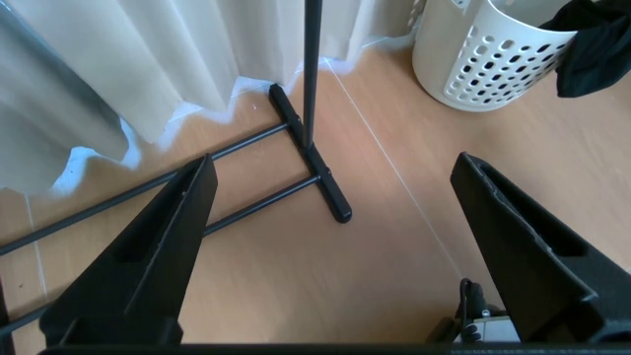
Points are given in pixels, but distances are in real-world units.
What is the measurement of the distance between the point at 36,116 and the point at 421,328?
35.84 inches

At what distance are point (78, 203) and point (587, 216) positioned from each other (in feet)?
4.120

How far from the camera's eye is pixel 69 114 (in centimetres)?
59.9

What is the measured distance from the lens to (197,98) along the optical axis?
79.6 centimetres

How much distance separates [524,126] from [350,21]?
1.824ft

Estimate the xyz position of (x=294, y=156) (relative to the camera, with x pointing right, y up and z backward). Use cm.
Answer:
(-4.4, 5.4, -83.2)

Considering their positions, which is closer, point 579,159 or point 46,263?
point 46,263

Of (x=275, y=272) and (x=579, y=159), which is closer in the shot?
(x=275, y=272)

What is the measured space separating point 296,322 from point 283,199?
27.9cm

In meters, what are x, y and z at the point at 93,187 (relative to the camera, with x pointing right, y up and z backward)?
(-0.539, -0.027, -0.794)

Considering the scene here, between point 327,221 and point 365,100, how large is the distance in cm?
36.1

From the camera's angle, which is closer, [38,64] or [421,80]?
[38,64]

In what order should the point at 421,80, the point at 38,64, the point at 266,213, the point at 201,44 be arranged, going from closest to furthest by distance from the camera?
the point at 38,64, the point at 201,44, the point at 266,213, the point at 421,80

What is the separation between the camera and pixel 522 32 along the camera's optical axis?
58.4 centimetres

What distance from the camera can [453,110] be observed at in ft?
2.929

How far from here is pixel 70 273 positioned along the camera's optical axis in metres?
0.717

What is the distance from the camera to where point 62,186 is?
2.604ft

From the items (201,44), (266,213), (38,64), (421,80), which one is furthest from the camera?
(421,80)

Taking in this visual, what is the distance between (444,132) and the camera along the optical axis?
2.849 feet

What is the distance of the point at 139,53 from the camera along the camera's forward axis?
0.635m

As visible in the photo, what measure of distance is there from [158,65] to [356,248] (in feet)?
1.965

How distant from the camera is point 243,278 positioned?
72.3 centimetres

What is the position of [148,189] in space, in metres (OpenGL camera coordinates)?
(-0.398, -0.031, -0.788)
